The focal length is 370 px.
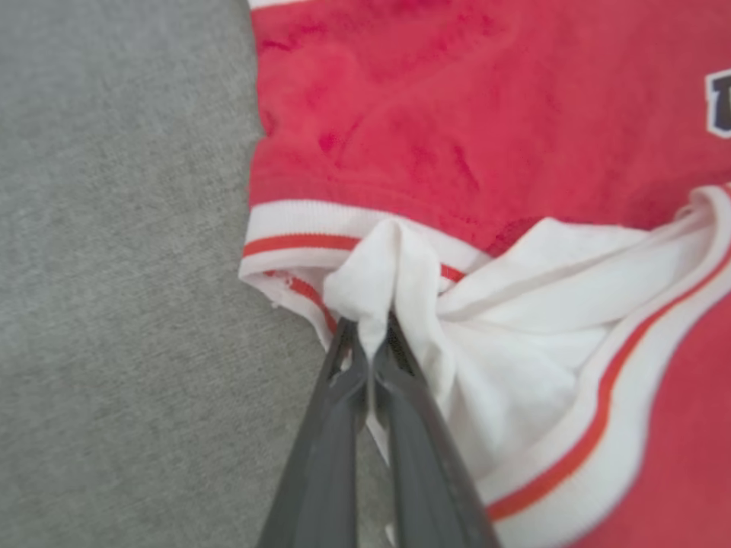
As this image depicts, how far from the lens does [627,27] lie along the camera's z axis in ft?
0.41

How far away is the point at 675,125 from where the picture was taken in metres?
0.12

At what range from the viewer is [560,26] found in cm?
12.2

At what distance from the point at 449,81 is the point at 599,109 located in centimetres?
5.3

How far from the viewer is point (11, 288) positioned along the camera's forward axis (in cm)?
10.6

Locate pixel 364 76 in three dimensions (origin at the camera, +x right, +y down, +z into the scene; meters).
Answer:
(0.000, -0.063, 0.116)

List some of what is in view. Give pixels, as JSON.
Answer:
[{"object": "bunched white sleeve", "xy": [375, 297]}]

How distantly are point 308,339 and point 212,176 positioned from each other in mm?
56

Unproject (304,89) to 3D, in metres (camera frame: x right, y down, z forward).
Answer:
(-0.018, -0.056, 0.111)

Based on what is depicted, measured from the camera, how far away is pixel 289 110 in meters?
0.11

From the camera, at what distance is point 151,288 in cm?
10.7

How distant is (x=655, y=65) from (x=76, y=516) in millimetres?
231

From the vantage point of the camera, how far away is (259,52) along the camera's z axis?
0.11m

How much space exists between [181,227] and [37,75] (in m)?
0.07

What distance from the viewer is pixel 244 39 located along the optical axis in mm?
115
